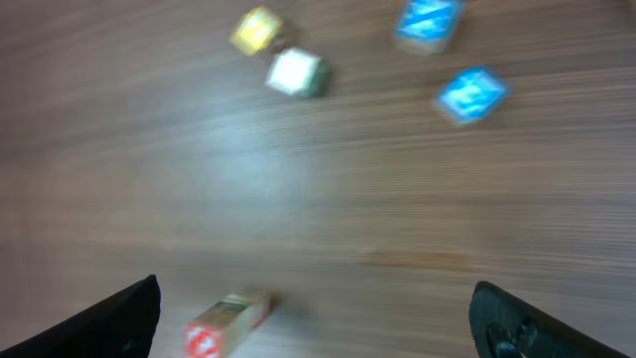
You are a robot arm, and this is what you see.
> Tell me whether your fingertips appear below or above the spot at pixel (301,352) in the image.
above
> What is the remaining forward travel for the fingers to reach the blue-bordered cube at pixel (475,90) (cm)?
16.8 cm
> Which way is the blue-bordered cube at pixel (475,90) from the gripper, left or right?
right
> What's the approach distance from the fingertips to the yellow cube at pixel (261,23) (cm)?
24.4 cm
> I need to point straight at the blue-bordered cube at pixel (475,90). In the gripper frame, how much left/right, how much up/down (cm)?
11.6 cm right, 3.2 cm up
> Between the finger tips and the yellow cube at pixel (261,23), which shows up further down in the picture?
the finger tips
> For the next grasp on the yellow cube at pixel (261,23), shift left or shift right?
left
